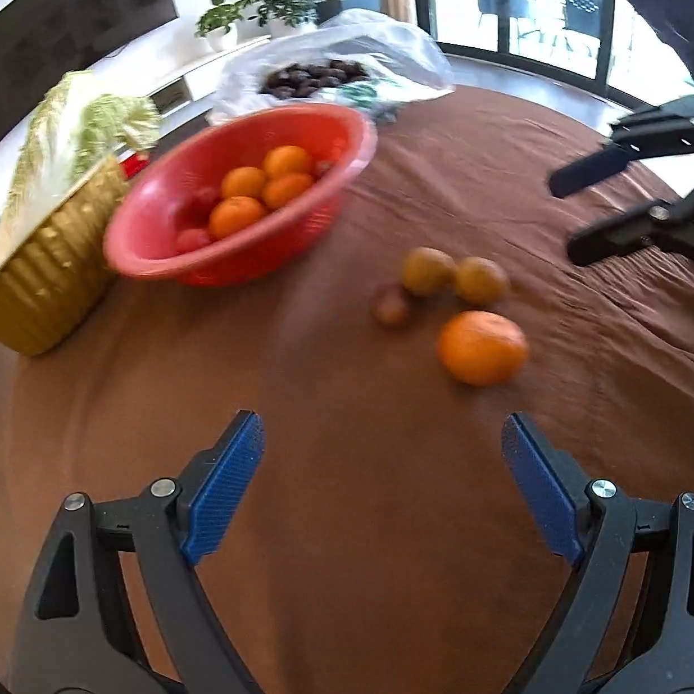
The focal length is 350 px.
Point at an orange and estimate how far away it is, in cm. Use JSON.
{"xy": [481, 347], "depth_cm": 13.7}
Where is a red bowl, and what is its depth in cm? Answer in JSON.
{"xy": [160, 205], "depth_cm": 22.7}
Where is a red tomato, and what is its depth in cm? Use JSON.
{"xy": [194, 238], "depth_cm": 20.6}
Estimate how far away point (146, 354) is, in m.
0.189
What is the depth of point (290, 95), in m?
0.328
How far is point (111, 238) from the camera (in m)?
0.175
